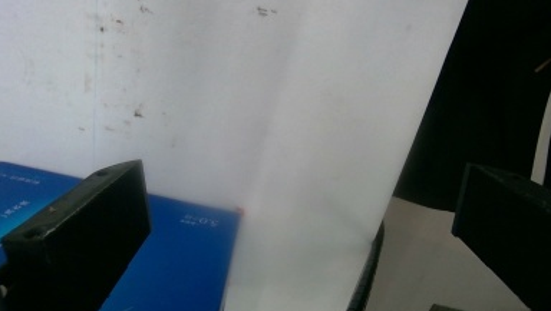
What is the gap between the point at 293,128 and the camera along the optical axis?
0.292 meters

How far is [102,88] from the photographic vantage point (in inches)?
10.98

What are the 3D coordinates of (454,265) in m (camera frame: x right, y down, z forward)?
(0.635, 0.394, 1.107)

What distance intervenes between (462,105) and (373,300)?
0.981 m

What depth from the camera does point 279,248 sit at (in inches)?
13.19

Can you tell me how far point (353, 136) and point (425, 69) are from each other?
8.5cm

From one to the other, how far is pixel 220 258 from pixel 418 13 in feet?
0.853

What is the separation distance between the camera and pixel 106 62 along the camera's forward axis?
0.272 meters

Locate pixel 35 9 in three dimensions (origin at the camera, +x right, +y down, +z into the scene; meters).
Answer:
(-0.202, -0.123, 0.258)

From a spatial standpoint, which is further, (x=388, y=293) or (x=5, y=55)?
(x=388, y=293)

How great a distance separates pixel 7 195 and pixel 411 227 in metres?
1.061

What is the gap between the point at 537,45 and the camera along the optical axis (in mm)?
365

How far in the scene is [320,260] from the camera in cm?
34.0

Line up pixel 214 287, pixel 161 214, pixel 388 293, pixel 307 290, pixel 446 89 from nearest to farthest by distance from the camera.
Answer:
pixel 214 287
pixel 161 214
pixel 307 290
pixel 446 89
pixel 388 293

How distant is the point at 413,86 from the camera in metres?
0.281

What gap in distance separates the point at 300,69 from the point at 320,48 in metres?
0.025

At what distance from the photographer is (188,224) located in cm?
27.9

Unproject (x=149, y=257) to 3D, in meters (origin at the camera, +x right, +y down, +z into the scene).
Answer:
(-0.095, 0.077, 0.231)

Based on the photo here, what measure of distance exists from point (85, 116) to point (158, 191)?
0.097 meters

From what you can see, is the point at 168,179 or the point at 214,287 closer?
the point at 214,287

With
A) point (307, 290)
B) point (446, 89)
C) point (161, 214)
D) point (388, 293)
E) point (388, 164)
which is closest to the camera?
point (161, 214)

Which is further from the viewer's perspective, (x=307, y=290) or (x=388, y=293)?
(x=388, y=293)

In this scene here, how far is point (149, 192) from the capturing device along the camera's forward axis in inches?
12.33
